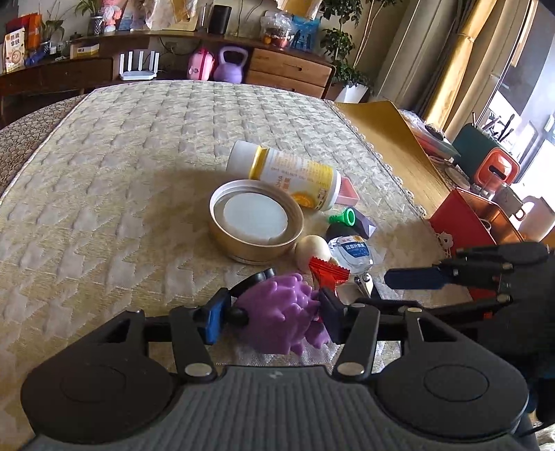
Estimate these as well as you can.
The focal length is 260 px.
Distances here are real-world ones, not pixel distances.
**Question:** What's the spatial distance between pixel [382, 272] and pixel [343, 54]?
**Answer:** 174.1 cm

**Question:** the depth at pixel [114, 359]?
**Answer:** 5.5 cm

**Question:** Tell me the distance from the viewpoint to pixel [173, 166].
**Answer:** 25.4 cm

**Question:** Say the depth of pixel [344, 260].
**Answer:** 21.3 cm

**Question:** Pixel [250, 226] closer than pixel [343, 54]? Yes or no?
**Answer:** Yes

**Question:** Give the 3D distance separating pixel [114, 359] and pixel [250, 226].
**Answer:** 15.0 cm

